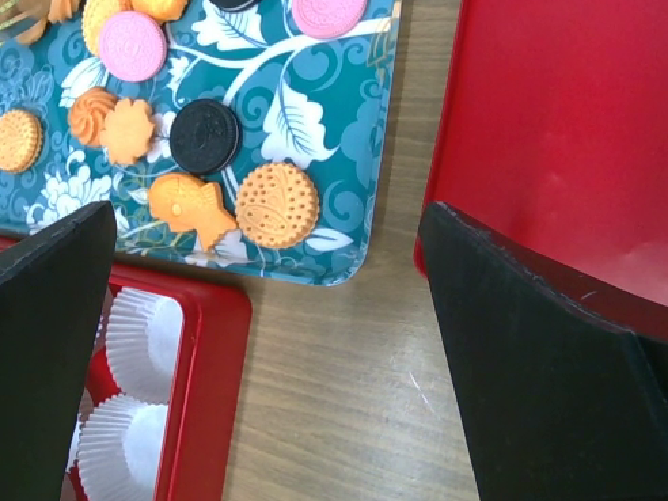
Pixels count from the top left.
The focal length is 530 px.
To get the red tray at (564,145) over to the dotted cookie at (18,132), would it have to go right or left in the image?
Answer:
left
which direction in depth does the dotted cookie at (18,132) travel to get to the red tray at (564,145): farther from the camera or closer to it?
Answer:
closer
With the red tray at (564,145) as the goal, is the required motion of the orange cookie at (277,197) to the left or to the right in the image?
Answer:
right
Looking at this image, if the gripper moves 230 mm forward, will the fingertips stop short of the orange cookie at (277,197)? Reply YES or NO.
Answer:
NO
